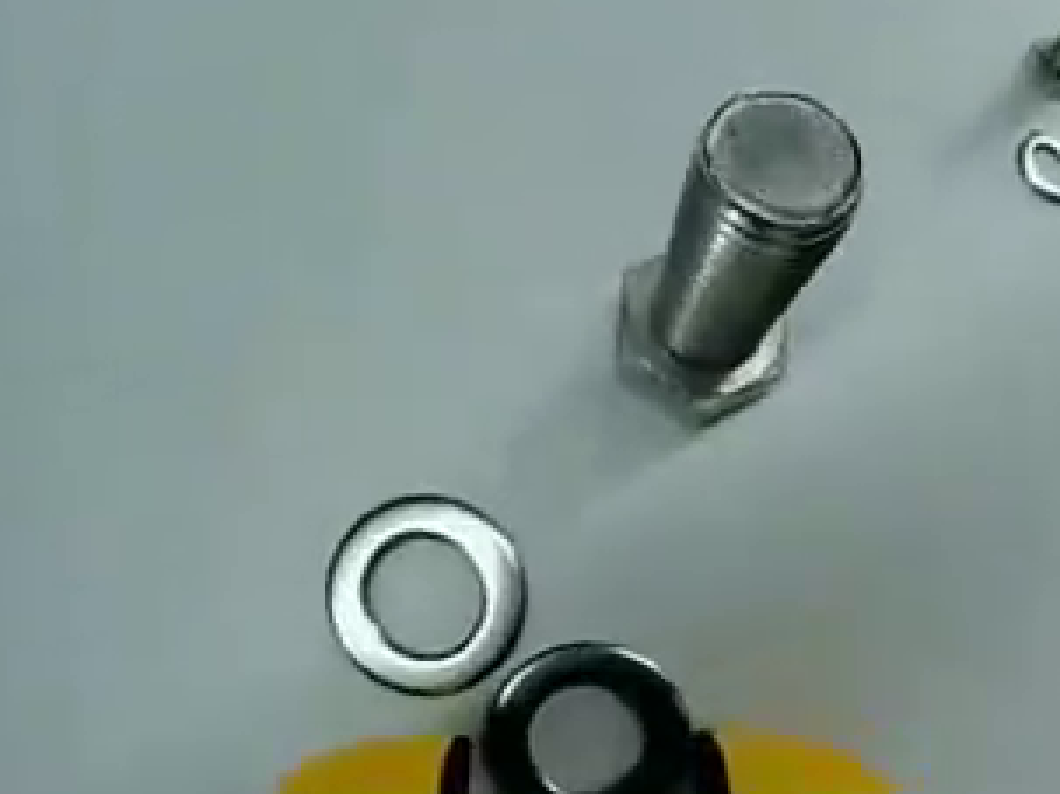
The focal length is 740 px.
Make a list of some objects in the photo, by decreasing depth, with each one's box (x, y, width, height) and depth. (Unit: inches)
silver flat washer: [325, 497, 200, 199]; 5.1 in
large silver bolt: [619, 91, 242, 332]; 2.9 in

